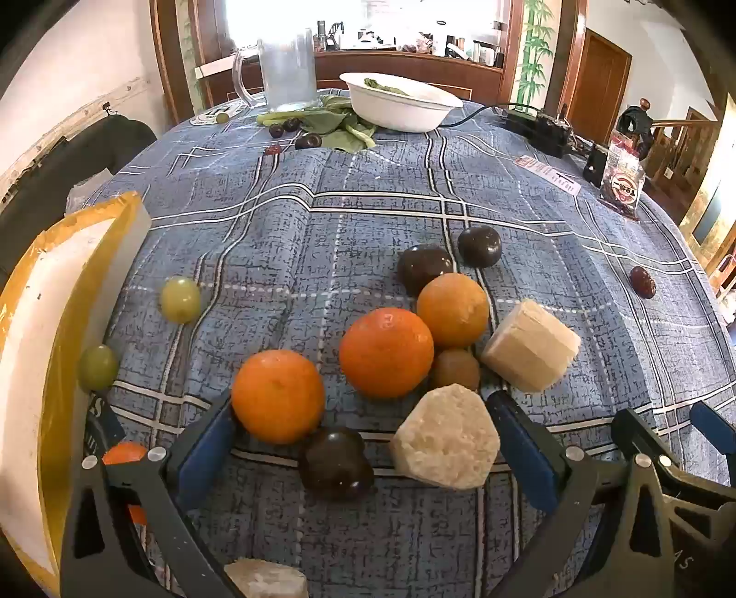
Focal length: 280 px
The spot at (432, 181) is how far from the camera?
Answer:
21.4 cm.
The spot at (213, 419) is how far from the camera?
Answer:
8.2 cm.
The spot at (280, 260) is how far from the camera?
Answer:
15.3 cm.
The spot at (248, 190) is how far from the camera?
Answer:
20.1 cm.
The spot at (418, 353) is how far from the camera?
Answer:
9.7 cm.
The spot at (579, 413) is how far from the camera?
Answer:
10.3 cm.
